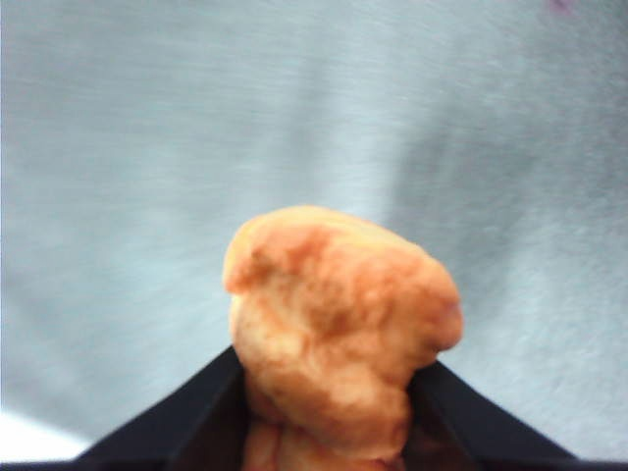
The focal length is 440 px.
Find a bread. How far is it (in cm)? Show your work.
Pixel: (339, 329)
Endpoints: (232, 338), (459, 338)
Size in the image = 459 - 232 = 227 px
Physical size ≈ 4.5 cm
Distance from the camera = focal length × physical size / size in the image = 440 × 4.5 / 227 = 8.7 cm
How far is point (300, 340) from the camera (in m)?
0.080
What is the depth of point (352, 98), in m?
0.211
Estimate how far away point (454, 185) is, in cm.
20.2
